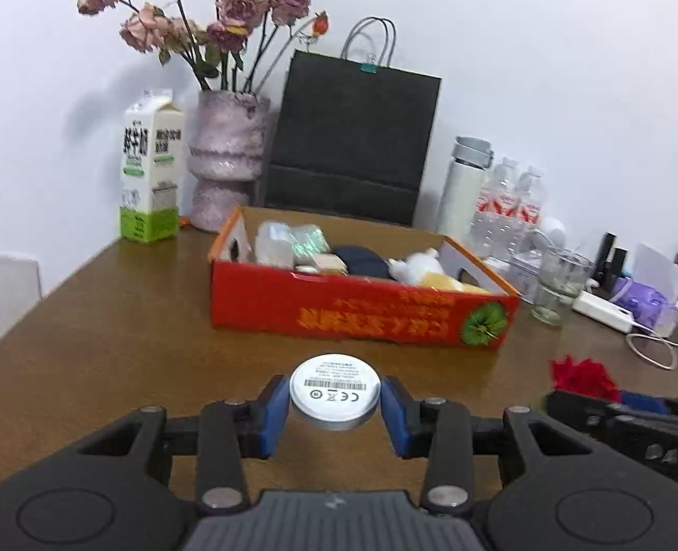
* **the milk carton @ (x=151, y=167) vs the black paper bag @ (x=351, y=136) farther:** The black paper bag.
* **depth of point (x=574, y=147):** 28.0 inches.
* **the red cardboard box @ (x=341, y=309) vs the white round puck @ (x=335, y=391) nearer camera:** The white round puck.
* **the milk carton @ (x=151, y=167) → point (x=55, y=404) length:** 14.5 inches.
